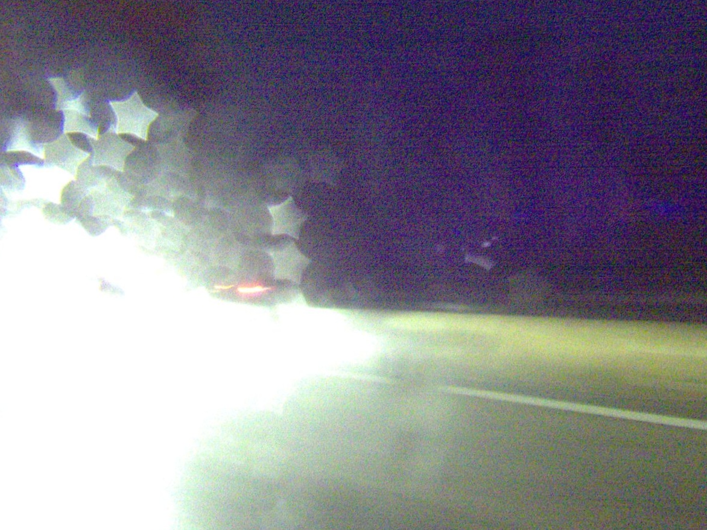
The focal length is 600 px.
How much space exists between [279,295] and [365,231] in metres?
53.1

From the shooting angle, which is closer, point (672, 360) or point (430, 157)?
point (672, 360)

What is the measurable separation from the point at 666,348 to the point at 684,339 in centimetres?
18

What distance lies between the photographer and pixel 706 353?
20.6ft

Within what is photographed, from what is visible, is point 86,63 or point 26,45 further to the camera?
point 86,63

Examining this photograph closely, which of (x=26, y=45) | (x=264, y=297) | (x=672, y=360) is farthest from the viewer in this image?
(x=264, y=297)

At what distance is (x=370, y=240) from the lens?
219 feet

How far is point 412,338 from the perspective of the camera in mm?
8307

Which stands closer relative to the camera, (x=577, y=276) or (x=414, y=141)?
(x=577, y=276)

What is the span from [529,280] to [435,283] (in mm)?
9210

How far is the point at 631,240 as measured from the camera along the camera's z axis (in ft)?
125

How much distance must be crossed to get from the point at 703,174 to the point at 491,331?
43.0 meters

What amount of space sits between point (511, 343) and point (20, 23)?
693 centimetres

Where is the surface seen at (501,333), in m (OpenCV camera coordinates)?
(1.82, 0.82, 7.58)

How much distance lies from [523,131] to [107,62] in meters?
63.9

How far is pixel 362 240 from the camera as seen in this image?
66570 millimetres

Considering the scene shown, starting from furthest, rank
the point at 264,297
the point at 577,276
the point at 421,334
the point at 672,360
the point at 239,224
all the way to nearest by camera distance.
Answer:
the point at 577,276
the point at 264,297
the point at 421,334
the point at 672,360
the point at 239,224

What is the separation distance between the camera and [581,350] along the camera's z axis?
6.99m

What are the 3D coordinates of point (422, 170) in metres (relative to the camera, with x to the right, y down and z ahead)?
(7.09, -9.49, 62.39)

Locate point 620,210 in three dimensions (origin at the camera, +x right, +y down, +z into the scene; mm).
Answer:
(16411, -3254, 38040)

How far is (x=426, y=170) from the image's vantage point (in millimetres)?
62365

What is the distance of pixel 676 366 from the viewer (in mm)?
6390

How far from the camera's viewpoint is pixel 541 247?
60.3 m
